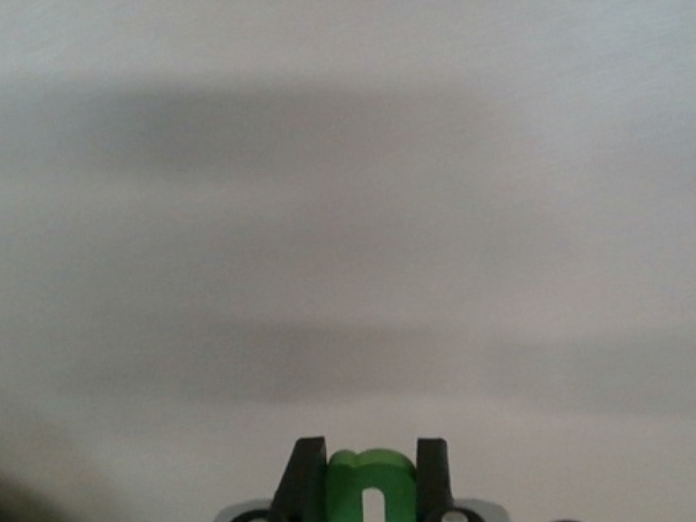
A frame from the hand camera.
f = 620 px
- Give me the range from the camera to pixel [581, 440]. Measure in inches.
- It's roughly 9.6 inches from the lens.
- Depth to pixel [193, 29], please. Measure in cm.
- Pixel [193, 29] sits about 22.0 centimeters away.
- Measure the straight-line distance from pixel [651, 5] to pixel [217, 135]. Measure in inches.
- About 6.2 inches, straight-line.
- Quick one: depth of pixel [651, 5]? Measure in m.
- 0.197 meters.
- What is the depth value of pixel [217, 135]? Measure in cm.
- About 22.9 centimeters from the camera.
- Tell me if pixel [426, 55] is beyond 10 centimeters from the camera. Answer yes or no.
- Yes.
